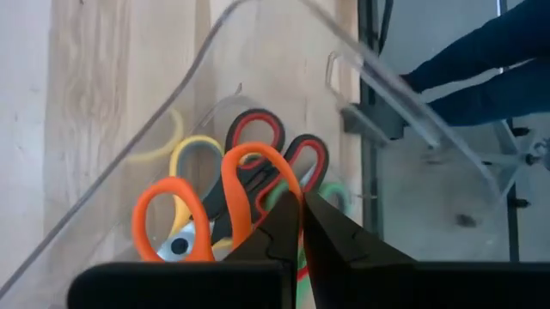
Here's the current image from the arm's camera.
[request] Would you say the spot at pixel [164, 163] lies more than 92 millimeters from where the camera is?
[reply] Yes
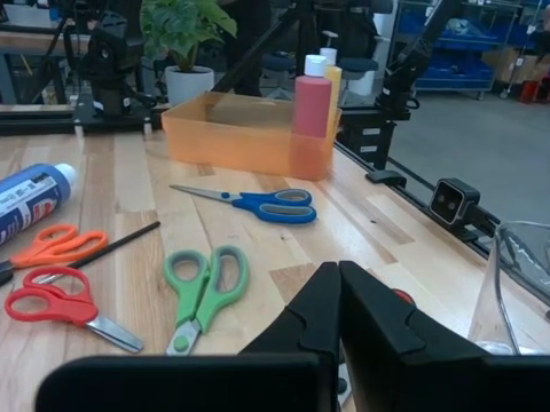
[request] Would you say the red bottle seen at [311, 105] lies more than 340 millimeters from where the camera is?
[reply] Yes
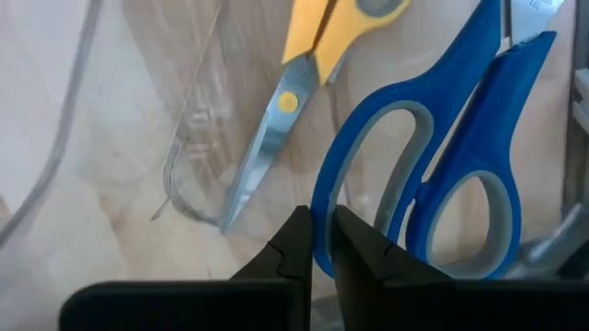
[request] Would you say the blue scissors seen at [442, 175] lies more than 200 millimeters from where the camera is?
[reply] No
